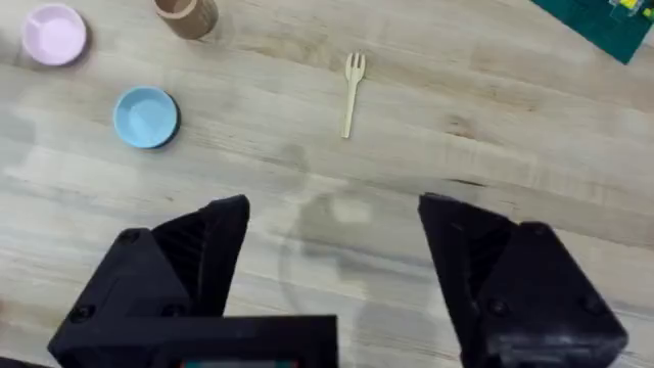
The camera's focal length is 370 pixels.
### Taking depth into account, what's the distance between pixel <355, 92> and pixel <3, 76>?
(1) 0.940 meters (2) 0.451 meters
2

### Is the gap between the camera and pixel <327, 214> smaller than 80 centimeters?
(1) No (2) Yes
2

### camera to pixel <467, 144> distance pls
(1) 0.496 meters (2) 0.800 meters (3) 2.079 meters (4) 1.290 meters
1

